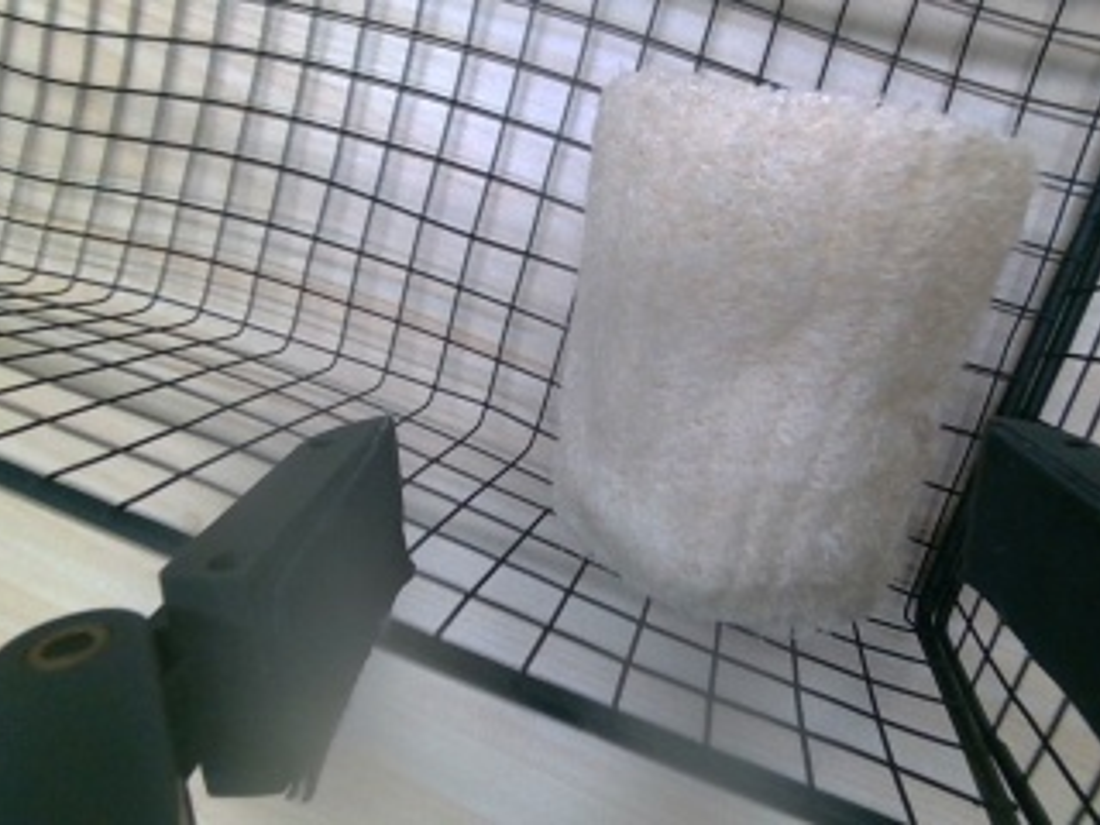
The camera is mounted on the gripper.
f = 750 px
width of the pale fuzzy cloth roll, in centimeters? Answer in JSON. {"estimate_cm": 5.7}
